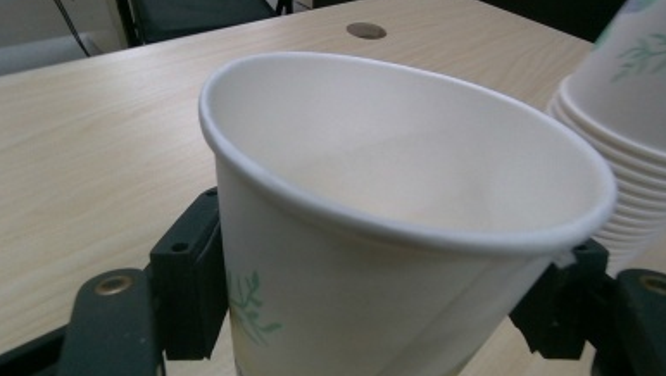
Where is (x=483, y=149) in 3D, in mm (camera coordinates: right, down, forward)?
(35, -9, 88)

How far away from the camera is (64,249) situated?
0.198m

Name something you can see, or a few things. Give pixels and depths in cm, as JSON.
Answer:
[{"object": "held cup", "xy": [637, 87], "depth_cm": 14.2}]

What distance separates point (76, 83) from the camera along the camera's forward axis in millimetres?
310

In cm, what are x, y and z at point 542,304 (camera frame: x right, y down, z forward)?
(4.1, 2.3, 7.5)

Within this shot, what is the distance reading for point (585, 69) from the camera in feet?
0.534

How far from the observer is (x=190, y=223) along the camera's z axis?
7.6cm

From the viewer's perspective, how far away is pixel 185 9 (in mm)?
1017

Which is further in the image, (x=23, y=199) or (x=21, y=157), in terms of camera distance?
(x=21, y=157)

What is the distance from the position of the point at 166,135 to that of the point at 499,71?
1.132 ft

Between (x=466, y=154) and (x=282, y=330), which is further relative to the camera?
(x=466, y=154)

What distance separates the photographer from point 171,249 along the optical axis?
67 mm

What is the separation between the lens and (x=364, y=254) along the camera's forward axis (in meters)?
0.045

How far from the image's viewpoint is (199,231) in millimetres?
73

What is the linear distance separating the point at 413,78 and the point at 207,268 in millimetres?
65

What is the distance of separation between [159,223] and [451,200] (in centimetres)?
18.2

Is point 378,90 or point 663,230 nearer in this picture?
point 378,90

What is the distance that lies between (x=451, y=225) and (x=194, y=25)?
1041 millimetres
